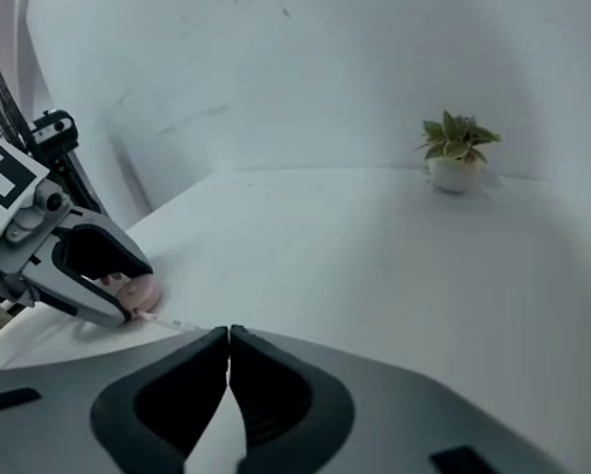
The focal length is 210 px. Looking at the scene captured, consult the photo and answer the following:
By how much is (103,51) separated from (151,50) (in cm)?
27.5

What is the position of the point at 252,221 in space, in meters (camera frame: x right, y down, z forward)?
(-0.055, -0.020, 0.273)

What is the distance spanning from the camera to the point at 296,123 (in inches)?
13.20

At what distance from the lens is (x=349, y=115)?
0.298m

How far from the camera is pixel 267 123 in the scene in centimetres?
35.2

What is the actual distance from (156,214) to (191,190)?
9.9 cm

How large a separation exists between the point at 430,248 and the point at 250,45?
1.232 ft

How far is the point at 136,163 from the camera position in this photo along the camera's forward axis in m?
0.594

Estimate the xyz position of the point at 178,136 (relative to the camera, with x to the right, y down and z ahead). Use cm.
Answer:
(-28.2, -25.7, 44.6)

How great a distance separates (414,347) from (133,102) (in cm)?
75.7

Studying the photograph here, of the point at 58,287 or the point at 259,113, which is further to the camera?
the point at 259,113

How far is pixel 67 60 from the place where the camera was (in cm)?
38.7

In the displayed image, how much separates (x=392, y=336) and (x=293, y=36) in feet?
1.229

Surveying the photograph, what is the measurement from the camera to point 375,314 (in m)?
0.149

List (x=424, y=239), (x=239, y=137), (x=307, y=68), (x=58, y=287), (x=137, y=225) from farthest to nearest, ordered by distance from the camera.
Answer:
(x=239, y=137), (x=137, y=225), (x=307, y=68), (x=424, y=239), (x=58, y=287)

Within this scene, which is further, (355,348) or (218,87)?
(218,87)

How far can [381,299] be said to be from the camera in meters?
0.158

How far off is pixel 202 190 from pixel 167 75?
0.955 feet

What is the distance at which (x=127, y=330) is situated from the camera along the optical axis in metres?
0.147

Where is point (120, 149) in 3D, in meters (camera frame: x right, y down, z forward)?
(-0.646, -0.339, 0.589)

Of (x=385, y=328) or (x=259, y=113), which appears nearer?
(x=385, y=328)

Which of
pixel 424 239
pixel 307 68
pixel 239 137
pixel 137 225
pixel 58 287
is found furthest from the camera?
pixel 239 137

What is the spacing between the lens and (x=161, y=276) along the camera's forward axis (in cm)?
20.6
